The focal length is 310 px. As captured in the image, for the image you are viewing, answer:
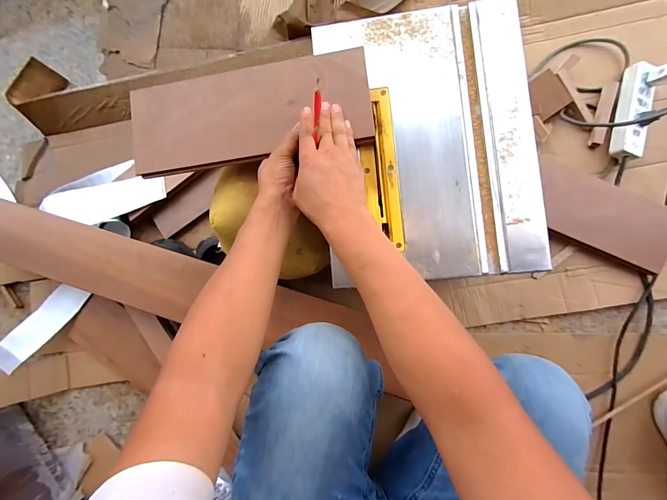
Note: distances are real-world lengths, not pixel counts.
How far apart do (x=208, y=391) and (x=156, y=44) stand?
854 mm

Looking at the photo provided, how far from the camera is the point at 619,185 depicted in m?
0.633

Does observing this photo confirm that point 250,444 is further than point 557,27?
No

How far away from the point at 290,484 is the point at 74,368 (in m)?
0.699

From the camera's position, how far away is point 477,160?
1.406 ft

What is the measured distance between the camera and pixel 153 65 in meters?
0.773

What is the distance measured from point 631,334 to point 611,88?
0.501m

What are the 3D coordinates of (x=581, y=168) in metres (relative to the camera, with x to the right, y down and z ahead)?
(0.517, -0.169, 0.647)

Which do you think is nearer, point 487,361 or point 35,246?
point 487,361

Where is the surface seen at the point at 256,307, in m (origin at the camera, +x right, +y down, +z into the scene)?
(-0.088, 0.065, 0.354)

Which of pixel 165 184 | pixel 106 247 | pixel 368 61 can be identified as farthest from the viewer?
pixel 165 184

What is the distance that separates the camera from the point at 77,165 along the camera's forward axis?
77.9 cm

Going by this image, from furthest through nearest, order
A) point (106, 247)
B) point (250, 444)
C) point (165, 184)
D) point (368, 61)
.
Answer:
point (165, 184) > point (106, 247) > point (368, 61) > point (250, 444)

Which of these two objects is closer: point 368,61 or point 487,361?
point 487,361

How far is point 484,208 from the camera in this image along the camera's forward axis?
425 mm

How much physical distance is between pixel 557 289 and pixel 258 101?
2.198ft

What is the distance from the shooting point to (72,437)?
737 mm

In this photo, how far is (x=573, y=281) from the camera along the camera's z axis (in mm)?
639

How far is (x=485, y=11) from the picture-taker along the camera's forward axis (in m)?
0.433

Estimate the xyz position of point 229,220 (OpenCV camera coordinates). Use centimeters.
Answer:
(-15.8, -4.5, 47.4)

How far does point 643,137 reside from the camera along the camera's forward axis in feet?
2.019

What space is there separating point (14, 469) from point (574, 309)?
1.183m

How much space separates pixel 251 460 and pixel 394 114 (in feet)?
1.594
